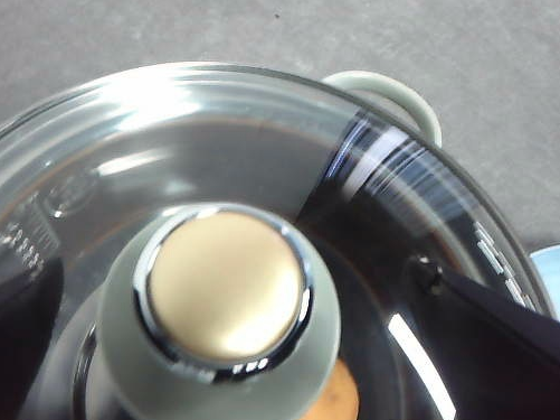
> I need to know whether the orange-brown potato near (331, 417) is less than 21cm from the hand's fingertips. Answer yes or no.
yes
> Work out how far the gripper fingertips are from the lid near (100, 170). Measure in centimeters. Answer in a sentence.
Measured from the fingertips, the lid is 11.0cm away.
